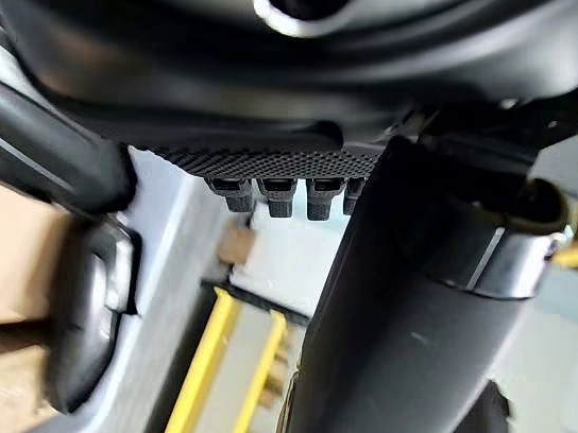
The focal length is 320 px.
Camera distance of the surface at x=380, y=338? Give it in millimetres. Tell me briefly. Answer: From the lens, the surface at x=380, y=338 is about 60 mm away.
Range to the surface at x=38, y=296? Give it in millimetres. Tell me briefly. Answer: The estimated depth of the surface at x=38, y=296 from the camera is 474 mm.
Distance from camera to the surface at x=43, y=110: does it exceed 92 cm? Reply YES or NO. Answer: NO
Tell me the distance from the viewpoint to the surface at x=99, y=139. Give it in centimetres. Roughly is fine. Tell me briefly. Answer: From the viewpoint of this photo, the surface at x=99, y=139 is 46 cm away.
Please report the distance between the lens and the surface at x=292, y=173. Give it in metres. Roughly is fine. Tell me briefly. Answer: The camera is separated from the surface at x=292, y=173 by 0.10 m.
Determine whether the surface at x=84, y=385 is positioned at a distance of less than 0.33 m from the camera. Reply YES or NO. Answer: NO
